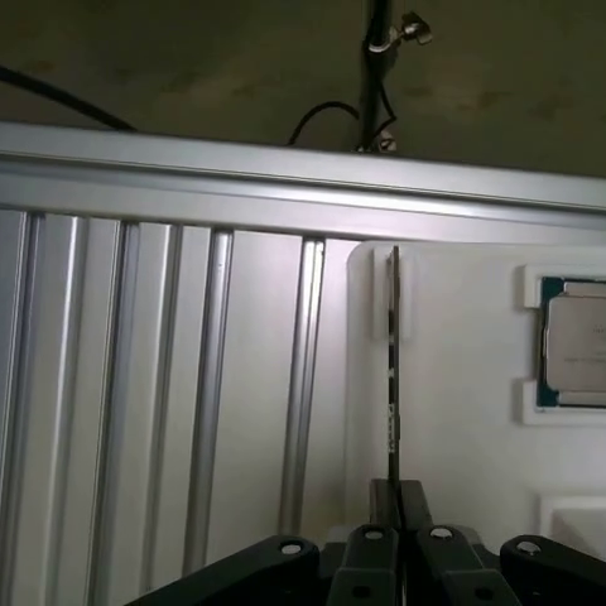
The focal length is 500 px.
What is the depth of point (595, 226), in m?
0.222
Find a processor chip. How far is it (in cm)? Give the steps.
Position in the image: (595, 328)
Opposite edges: (592, 406), (597, 280)
Size in pixels = √((597 − 592)² + (406 − 280)²) = 126 px
Physical size ≈ 5.1 cm
Depth = focal length × physical size / size in pixels = 500 × 5.1 / 126 = 20.2 cm
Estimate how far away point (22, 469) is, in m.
0.211
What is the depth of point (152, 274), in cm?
21.6
